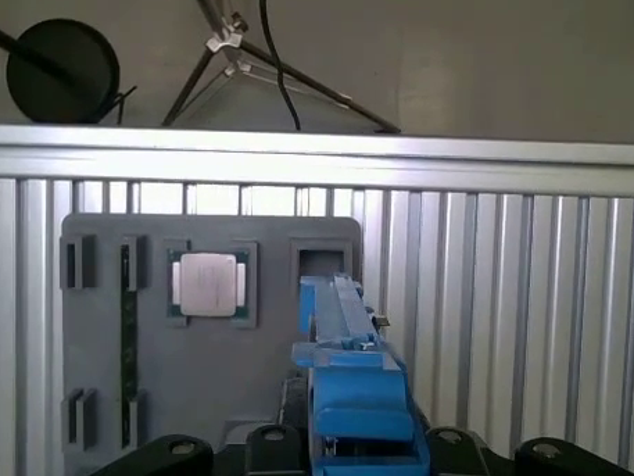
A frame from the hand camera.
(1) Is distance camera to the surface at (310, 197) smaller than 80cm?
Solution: yes
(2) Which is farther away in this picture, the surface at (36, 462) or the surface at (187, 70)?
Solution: surface at (187, 70)
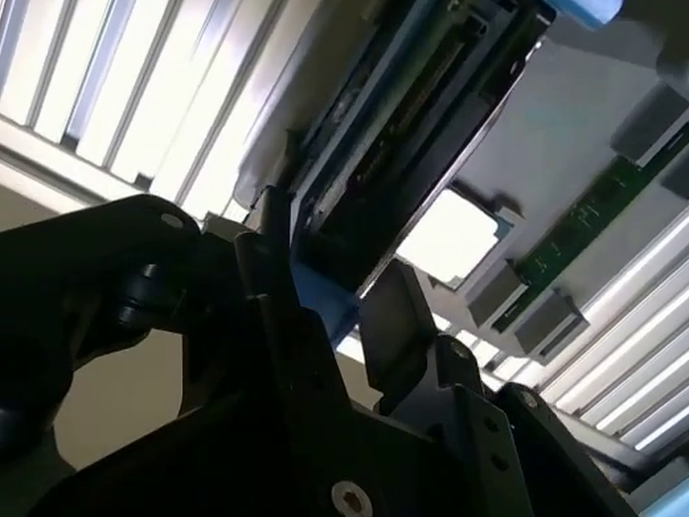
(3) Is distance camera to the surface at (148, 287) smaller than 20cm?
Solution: yes
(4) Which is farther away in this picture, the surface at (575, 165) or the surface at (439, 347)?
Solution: surface at (575, 165)
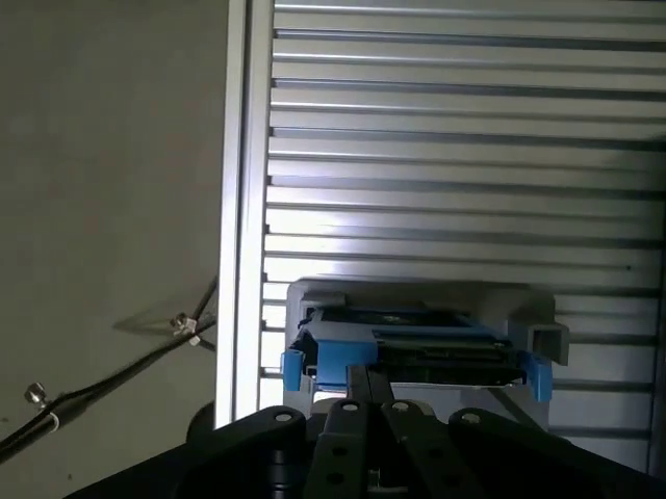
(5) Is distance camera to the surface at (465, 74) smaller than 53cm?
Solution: yes
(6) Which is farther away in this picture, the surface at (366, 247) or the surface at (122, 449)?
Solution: surface at (122, 449)
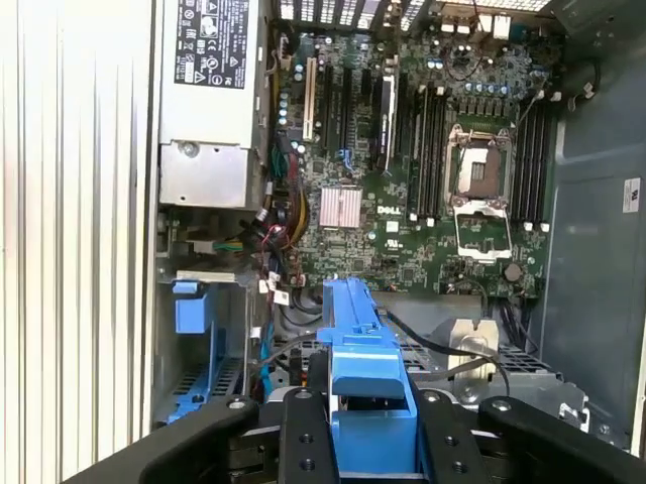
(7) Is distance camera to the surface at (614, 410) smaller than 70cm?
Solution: yes
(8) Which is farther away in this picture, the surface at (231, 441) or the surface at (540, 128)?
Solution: surface at (540, 128)
